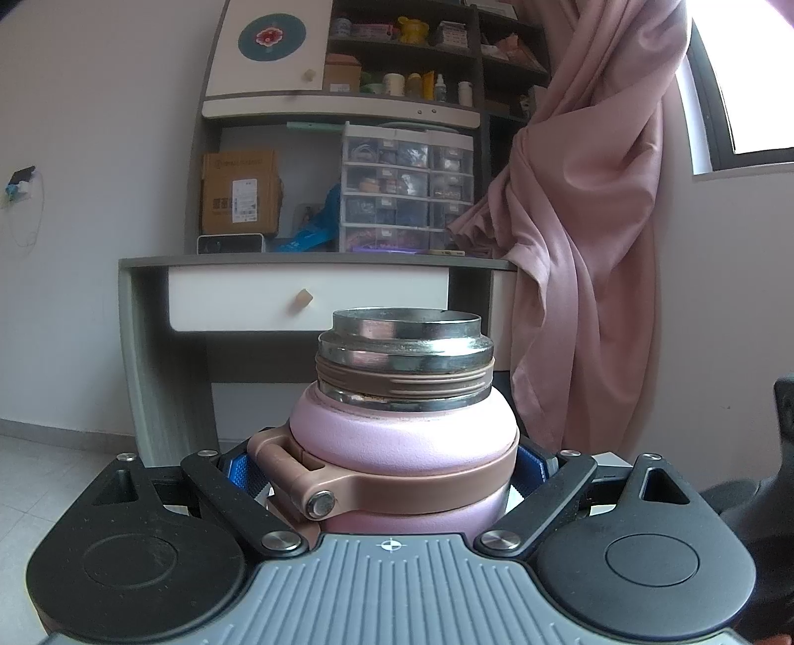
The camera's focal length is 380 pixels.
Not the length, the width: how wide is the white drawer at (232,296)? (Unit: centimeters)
around 13.1 centimeters
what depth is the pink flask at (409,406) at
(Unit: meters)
around 0.093 meters
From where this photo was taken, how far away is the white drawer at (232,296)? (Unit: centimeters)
around 69.2 centimeters
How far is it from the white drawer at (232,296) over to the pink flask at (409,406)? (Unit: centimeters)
around 69.7 centimeters
